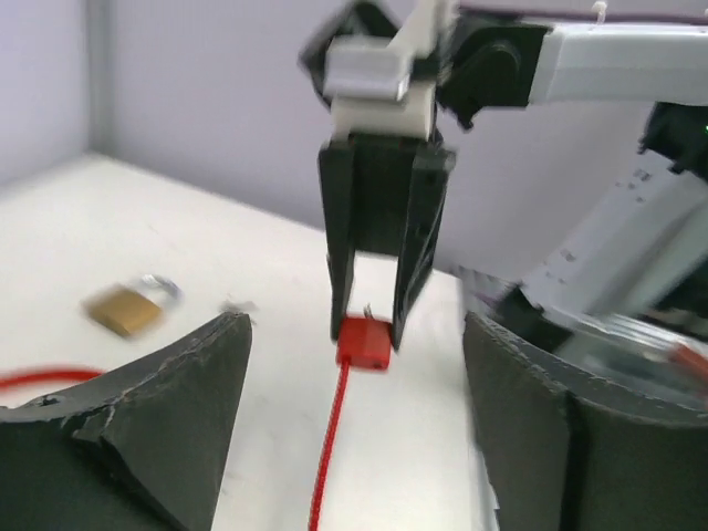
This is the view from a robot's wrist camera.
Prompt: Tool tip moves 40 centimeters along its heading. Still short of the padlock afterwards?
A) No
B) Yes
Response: A

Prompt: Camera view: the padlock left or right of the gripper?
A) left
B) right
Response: A

